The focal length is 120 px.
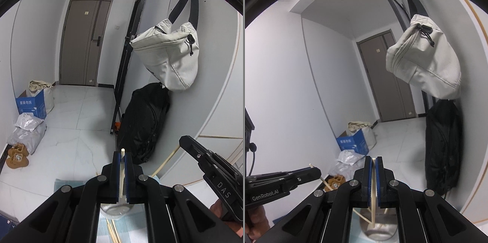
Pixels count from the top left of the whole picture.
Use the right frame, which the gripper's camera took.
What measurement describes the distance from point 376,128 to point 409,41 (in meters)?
2.255

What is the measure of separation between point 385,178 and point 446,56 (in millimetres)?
308

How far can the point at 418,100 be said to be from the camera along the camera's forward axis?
2.200 metres

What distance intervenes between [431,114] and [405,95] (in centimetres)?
202.7

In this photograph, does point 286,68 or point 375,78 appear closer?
point 286,68

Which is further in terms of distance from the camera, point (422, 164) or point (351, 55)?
point (351, 55)

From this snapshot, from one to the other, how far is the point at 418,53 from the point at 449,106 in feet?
0.753

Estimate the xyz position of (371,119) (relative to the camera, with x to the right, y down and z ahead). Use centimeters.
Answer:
(12.1, -4.7, 252.9)

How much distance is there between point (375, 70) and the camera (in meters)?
2.338

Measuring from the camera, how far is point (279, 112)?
2.842 feet

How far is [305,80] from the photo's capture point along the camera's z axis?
1.167 m

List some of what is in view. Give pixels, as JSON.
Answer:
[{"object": "grey metal utensil holder", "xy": [381, 232]}]

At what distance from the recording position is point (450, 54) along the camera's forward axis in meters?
0.196

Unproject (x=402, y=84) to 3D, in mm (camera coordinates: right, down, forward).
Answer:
(720, -783, 2217)

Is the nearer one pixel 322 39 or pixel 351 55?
pixel 322 39

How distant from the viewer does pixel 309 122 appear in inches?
46.26

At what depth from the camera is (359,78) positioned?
2.280m

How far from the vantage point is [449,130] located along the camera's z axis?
0.315 metres
